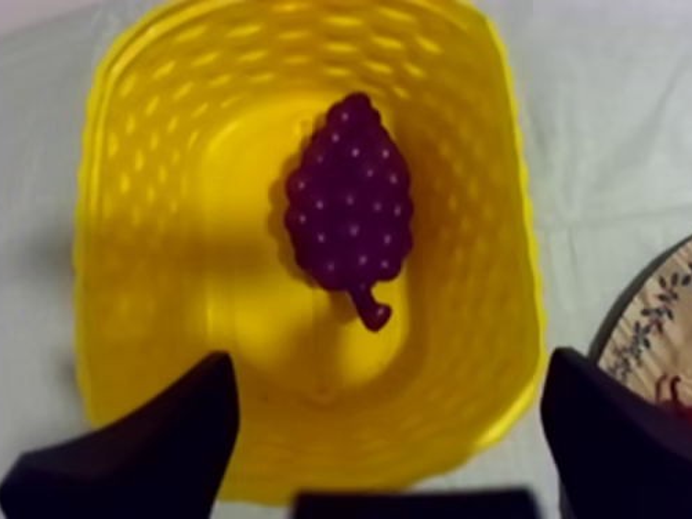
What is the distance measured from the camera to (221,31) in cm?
25.5

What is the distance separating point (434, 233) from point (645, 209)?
154mm

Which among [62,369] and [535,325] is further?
[62,369]

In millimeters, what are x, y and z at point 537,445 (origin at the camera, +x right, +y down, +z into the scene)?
(116, 114, 297)

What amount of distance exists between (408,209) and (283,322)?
9.7 cm

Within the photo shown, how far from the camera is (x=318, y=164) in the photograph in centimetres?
27.7

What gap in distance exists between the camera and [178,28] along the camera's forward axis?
239 millimetres

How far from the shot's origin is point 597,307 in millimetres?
310

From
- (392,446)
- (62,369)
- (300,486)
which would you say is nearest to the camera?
(300,486)

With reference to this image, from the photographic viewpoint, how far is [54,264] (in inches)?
12.66

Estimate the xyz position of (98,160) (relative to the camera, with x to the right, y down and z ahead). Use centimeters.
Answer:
(-11.3, -4.5, 22.2)

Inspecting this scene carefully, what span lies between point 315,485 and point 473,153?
16.8 cm

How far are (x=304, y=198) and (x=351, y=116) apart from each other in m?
0.055

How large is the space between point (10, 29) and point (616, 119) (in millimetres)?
479

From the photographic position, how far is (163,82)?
264 mm

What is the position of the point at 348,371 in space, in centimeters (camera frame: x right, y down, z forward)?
(0.1, 6.5, 30.3)

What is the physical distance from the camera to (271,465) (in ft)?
0.686

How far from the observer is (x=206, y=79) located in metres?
0.287

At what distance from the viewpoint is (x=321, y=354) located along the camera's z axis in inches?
12.02

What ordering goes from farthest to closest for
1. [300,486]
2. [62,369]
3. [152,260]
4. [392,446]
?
[62,369]
[152,260]
[392,446]
[300,486]

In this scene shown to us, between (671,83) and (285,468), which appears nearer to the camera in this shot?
(285,468)

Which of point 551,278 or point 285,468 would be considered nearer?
point 285,468

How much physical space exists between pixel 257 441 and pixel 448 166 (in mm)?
171
